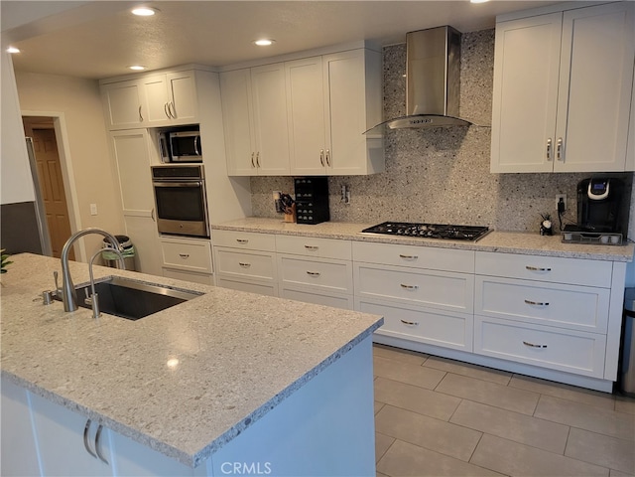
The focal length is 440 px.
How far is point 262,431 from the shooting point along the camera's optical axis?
4.02ft

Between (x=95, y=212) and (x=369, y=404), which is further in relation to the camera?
(x=95, y=212)

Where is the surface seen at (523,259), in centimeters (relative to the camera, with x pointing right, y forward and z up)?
(128, 274, -13)

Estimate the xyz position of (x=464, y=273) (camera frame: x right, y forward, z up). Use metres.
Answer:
(0.98, 2.95, -0.24)

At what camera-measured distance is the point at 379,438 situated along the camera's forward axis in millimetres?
2385

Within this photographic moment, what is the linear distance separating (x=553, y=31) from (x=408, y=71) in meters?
0.91

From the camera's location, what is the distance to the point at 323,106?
357 centimetres

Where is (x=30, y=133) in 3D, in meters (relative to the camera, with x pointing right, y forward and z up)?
(-3.46, 5.32, 1.26)

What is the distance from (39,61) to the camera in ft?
11.9

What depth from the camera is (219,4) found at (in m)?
2.38

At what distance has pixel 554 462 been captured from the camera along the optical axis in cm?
214

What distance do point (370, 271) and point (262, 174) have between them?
1444mm

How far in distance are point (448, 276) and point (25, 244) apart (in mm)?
3729

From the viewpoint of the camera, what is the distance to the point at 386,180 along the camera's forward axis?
12.3ft

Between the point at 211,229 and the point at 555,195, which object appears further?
the point at 211,229

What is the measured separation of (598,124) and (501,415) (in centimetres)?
179

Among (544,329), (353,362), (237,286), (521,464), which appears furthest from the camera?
(237,286)

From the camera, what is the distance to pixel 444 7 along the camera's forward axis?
2.58 m

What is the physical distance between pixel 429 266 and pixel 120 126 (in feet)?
11.2

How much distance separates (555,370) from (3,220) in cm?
444

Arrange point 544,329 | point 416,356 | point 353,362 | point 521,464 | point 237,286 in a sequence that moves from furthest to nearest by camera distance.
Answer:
point 237,286 > point 416,356 > point 544,329 > point 521,464 > point 353,362

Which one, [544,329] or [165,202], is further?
[165,202]

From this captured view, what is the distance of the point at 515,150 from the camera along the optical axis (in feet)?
9.48
